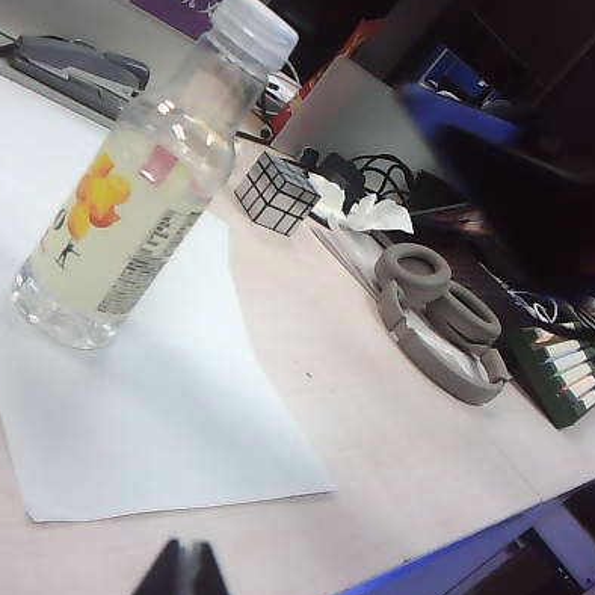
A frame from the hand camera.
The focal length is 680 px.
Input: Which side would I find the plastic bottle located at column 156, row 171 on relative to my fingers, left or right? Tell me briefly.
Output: Left, that's it.
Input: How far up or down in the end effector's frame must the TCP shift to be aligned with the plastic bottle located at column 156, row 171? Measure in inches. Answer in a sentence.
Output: Shift 1.2 in down.
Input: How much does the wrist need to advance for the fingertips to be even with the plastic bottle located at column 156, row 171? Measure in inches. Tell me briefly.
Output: About 9.4 in along the axis.
